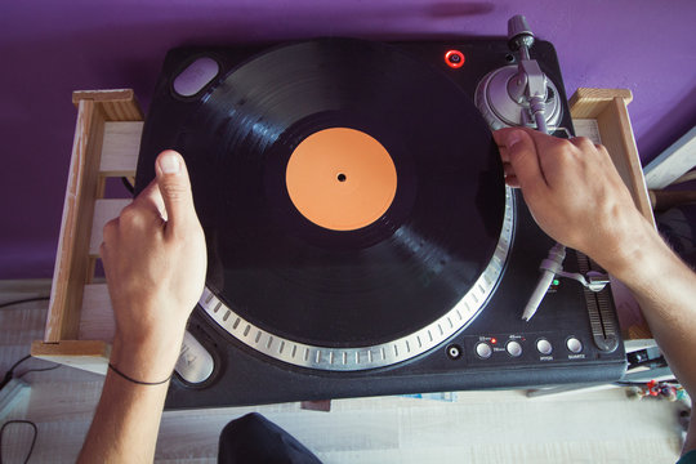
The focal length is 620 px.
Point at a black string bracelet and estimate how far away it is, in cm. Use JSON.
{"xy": [138, 382], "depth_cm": 52.1}
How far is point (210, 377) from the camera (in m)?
0.541
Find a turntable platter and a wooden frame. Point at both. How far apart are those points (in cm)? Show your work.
Turntable platter: at (361, 230), depth ≈ 56.8 cm
Wooden frame: at (119, 156), depth ≈ 66.3 cm
Gap in the image plane ≈ 26.9 cm
Depth gap = 66.3 - 56.8 = 9.5 cm
Total distance = √(gap in the image plane² + depth gap²) = √(26.9² + 9.5²) = 28.5 cm
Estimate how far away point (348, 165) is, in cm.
59.2
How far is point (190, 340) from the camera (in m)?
0.547
